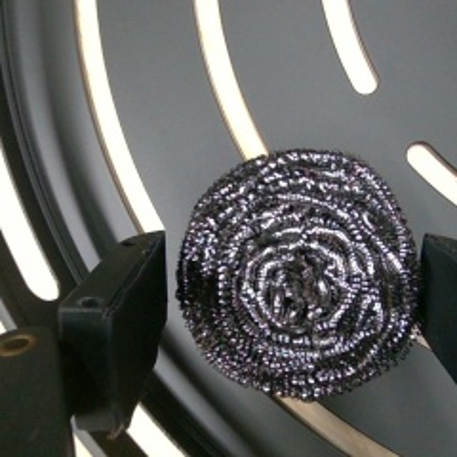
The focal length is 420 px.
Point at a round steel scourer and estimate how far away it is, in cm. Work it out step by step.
Location: (298, 290)
Edge pixels: (298, 151), (298, 397)
Size in the image = 397 - 151 = 246 px
Real size: about 4.8 cm
Depth = focal length * real size / size in the image = 420 * 4.8 / 246 = 8.2 cm
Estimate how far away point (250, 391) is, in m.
0.131
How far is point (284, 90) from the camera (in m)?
0.131
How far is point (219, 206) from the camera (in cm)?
8.0
